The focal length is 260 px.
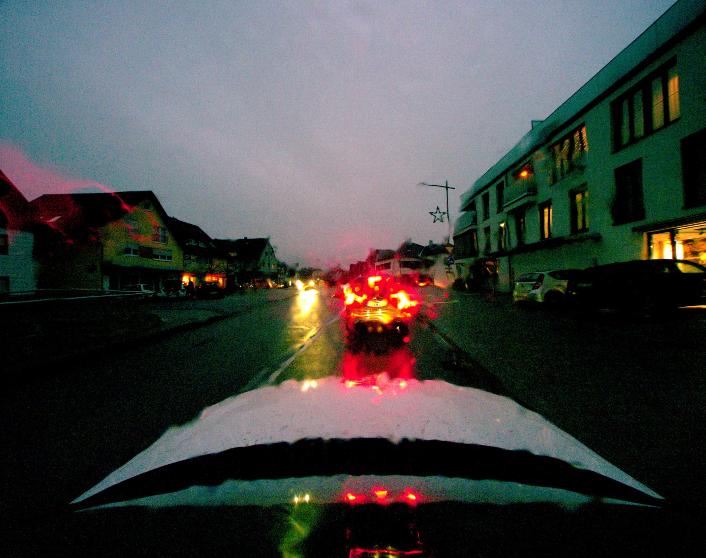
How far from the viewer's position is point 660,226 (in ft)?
33.0

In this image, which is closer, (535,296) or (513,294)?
(535,296)

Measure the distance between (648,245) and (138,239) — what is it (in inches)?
1663

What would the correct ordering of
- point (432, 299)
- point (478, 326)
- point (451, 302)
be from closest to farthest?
point (478, 326) → point (451, 302) → point (432, 299)

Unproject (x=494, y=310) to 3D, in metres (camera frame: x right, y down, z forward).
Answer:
(5.44, 1.29, 10.53)

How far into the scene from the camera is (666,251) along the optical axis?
1064 centimetres

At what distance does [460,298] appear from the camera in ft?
53.9

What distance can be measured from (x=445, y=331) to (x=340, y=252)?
16.0m

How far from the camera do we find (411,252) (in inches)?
2695

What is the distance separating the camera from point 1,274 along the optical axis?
2000 centimetres

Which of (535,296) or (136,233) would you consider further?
(136,233)

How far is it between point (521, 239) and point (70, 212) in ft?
143

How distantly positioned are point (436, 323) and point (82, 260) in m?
34.6

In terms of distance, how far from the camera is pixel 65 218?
27.2m

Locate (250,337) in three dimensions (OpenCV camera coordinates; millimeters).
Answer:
(-2854, 1577, 7040)

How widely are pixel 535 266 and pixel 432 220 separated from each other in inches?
292

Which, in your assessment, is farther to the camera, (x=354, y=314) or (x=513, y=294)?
(x=513, y=294)

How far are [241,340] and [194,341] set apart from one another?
115cm

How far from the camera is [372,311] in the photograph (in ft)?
23.5

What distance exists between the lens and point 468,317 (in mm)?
9381

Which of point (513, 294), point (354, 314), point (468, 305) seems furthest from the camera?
point (468, 305)

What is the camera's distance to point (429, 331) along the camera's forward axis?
7615 mm

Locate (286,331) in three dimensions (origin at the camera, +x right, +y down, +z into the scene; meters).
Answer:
(-2.12, 1.59, 7.90)
